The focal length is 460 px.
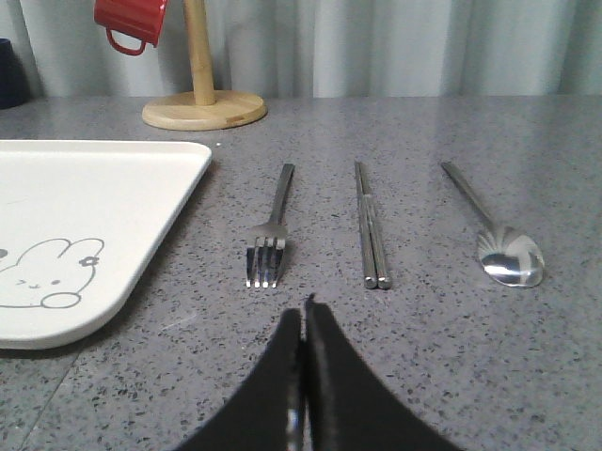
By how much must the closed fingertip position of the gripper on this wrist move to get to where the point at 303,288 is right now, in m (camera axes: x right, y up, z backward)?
(0.000, -0.010, -0.144)

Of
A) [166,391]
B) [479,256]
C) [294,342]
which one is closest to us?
[294,342]

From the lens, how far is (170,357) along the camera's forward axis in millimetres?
216

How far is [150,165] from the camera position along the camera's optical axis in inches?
16.62

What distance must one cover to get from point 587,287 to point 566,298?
0.78 inches

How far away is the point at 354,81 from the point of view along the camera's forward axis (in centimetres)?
63.7

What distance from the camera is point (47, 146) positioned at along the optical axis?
45.1 centimetres

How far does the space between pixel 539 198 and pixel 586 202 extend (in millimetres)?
33

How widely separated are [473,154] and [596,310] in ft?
0.746

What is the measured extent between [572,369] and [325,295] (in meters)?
0.119

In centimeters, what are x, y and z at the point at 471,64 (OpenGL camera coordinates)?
(23.3, 20.2, -62.6)

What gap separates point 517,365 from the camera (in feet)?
0.689

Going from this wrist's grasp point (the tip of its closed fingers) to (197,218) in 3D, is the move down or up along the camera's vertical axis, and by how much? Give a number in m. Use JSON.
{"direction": "up", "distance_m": 0.029}

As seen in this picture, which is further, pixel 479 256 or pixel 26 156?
pixel 26 156

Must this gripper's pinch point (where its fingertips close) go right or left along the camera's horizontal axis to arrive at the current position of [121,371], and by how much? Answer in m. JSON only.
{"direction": "left", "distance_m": 0.082}

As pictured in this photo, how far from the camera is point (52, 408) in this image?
0.192m

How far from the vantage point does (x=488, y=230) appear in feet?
1.019

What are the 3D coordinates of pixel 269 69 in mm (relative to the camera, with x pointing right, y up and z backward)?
(-39, 200, -637)

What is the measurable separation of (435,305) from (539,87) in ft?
1.660

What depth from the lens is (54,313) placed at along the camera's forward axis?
9.52 inches

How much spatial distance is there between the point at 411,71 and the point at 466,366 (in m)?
0.498

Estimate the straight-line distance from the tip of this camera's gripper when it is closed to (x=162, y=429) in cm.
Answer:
10.1

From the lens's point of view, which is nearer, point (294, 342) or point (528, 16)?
point (294, 342)

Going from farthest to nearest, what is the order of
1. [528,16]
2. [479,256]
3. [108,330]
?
[528,16], [479,256], [108,330]

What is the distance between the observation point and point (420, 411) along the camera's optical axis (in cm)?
18.9

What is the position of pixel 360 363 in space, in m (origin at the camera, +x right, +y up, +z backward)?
(0.012, -0.027, -0.086)
